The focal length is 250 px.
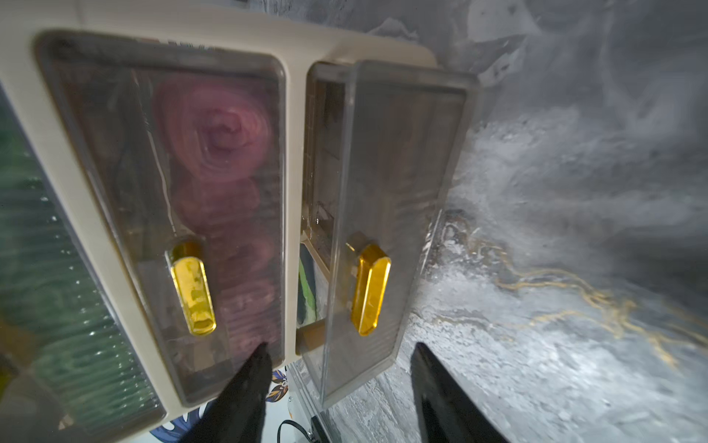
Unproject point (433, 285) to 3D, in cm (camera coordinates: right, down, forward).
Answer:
(5.9, 4.2, 16.2)

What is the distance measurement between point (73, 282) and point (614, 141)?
0.659 ft

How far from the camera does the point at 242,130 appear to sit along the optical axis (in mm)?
95

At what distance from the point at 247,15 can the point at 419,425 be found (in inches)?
5.60

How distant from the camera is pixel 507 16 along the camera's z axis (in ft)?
0.337

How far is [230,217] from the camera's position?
110 millimetres

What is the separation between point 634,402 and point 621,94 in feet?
0.326

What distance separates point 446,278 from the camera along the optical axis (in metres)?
0.152

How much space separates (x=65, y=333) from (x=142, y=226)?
57 millimetres

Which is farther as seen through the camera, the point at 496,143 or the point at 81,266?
the point at 496,143

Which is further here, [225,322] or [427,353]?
[225,322]

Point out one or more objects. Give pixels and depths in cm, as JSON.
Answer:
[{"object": "bottom drawer", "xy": [390, 215], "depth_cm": 11.5}]

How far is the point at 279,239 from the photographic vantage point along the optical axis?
0.126 meters

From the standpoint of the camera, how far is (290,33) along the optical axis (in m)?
0.087

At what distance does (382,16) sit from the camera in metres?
0.163

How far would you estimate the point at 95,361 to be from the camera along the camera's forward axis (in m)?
0.114

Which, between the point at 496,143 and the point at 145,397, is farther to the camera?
the point at 145,397

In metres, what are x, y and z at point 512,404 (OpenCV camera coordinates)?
(0.088, 0.090, 0.128)
